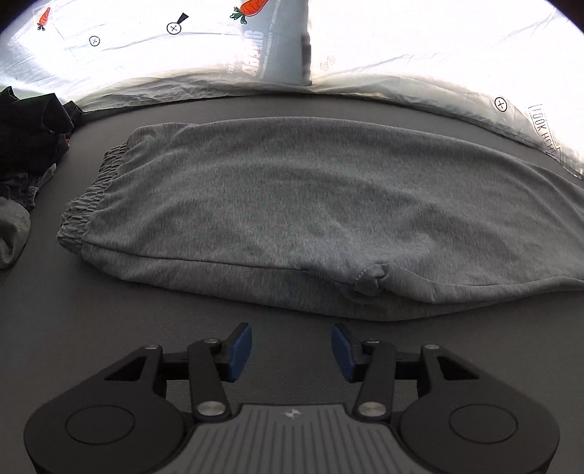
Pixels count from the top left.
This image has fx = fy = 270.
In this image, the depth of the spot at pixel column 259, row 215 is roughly 0.242 m.
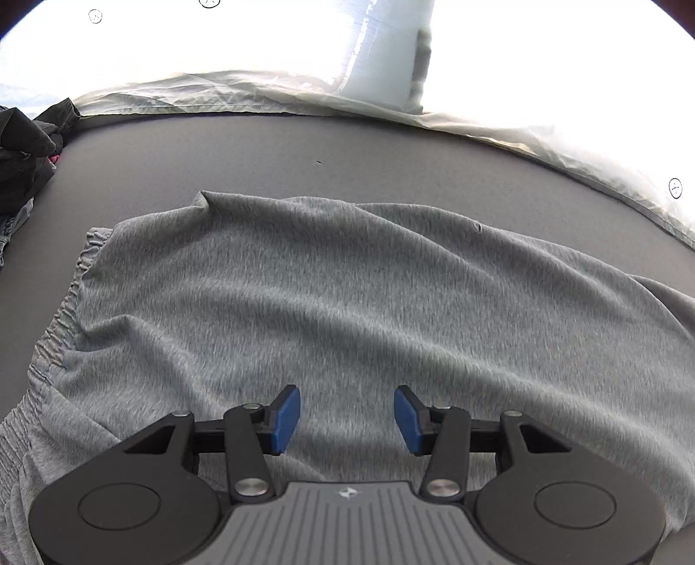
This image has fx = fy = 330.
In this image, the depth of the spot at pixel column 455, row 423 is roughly 0.090 m.
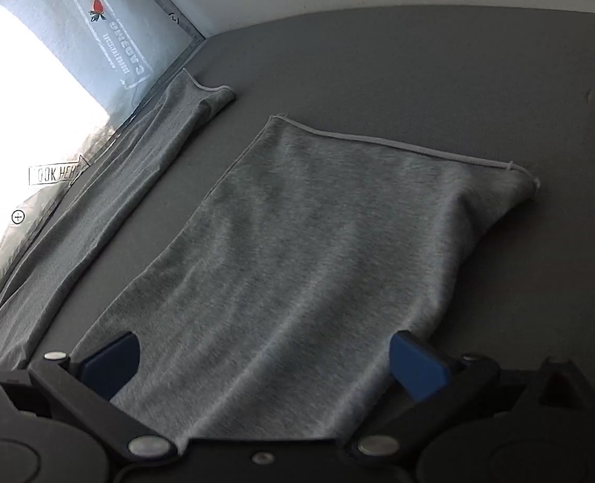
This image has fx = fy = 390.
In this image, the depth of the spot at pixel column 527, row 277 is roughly 0.167 m.
